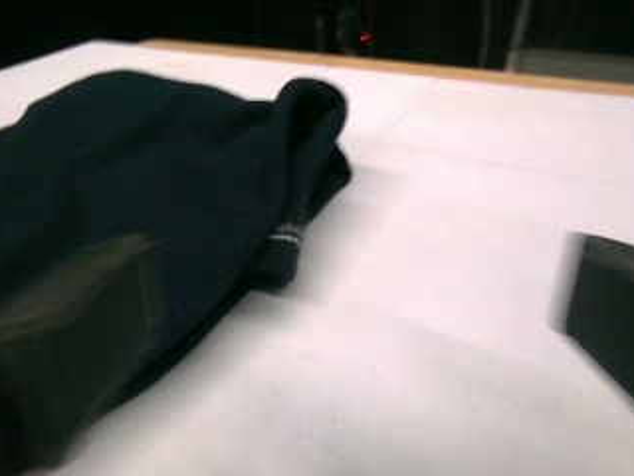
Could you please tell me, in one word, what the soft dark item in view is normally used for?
Wearing

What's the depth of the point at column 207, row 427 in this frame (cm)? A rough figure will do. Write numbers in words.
fourteen centimetres

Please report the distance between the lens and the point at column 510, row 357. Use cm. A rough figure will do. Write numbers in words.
sixteen centimetres

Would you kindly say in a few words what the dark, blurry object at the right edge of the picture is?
A gripper finger

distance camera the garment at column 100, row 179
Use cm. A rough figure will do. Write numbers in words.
twenty-four centimetres

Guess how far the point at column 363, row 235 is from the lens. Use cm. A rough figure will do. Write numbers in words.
twenty-two centimetres

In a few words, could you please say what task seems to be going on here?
Handling or folding a garment

